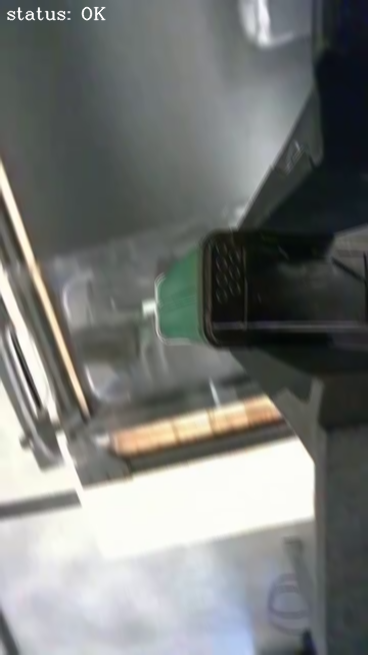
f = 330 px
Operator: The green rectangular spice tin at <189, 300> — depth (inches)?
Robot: approx. 3.7in
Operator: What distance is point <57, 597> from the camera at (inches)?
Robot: approx. 59.1in
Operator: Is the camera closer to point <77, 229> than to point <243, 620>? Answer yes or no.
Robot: yes
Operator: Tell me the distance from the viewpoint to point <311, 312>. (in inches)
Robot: approx. 3.4in
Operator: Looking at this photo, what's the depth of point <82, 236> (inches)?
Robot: approx. 13.8in
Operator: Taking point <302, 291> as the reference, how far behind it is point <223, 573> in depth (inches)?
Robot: approx. 52.9in
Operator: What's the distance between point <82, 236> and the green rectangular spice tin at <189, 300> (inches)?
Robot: approx. 11.5in
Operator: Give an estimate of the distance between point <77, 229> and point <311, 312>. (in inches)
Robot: approx. 12.5in
